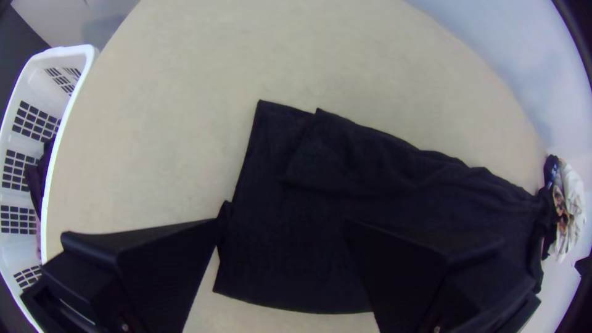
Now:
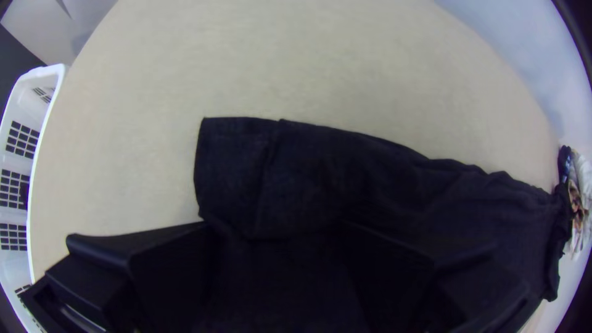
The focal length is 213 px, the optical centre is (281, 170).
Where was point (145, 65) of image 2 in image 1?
[206, 68]
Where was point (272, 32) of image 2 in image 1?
[311, 56]
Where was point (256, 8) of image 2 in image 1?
[297, 33]
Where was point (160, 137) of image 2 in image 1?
[226, 129]
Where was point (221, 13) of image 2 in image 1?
[269, 34]
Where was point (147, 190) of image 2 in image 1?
[214, 170]
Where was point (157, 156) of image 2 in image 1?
[225, 143]
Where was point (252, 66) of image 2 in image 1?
[298, 83]
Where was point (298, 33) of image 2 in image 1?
[330, 59]
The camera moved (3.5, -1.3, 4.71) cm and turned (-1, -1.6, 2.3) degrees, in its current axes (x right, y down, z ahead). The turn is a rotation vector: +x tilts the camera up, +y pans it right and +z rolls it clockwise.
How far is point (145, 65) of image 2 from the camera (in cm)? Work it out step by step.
Match in image 1: (206, 68)
Lens distortion: too large to triangulate
Estimated depth ≈ 12.1 cm
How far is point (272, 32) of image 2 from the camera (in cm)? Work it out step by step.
Match in image 1: (311, 56)
Lens distortion: too large to triangulate
Estimated depth ≈ 12.7 cm
